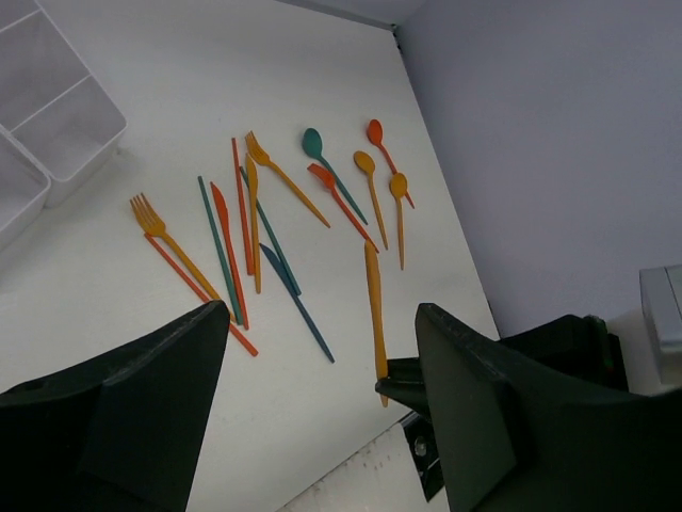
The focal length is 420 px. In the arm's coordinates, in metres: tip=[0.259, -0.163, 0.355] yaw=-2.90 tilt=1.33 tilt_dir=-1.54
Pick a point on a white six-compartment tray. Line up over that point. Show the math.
White six-compartment tray: at (58, 112)
Spot straight below the gripper: (104, 378)
Gap right in the image ≈ -0.093 m
Gap up in the image ≈ 0.216 m
Image right, in the arm's axes = (cos(yaw), sin(yaw)) = (cos(-2.90), sin(-2.90)) = (-0.971, -0.239)
Image up, in the arm's axes = (-sin(yaw), cos(yaw)) = (0.239, -0.971)
Move = gap right * image right + gap up * image up = -0.093 * (-0.971, -0.239) + 0.216 * (0.239, -0.971) = (0.142, -0.188) m
Goal = tip + move = (0.259, -0.163) + (0.142, -0.188) = (0.401, -0.351) m
Length of the move = sqrt(0.142^2 + (-0.188)^2) = 0.236 m
Lined up to begin with (within 0.02 m)? 0.236 >= 0.02, so no
